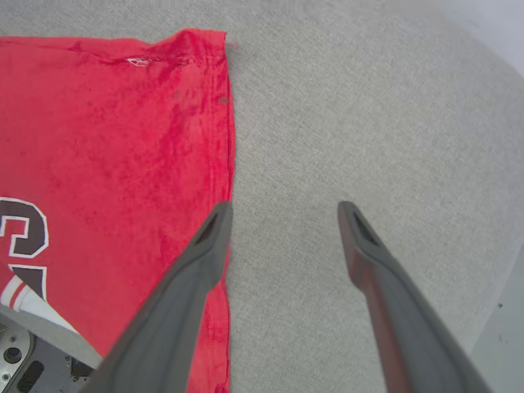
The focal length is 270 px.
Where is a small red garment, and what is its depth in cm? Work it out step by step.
Location: (84, 121)
Opposite edges: (83, 38), (83, 336)
Apparent size = 336 - 38 = 298 px
True size ≈ 25.4 cm
Distance = focal length × true size / apparent size = 270 × 25.4 / 298 = 23.0 cm
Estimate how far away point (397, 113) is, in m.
0.27
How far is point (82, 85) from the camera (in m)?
0.22
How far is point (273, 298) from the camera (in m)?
0.24
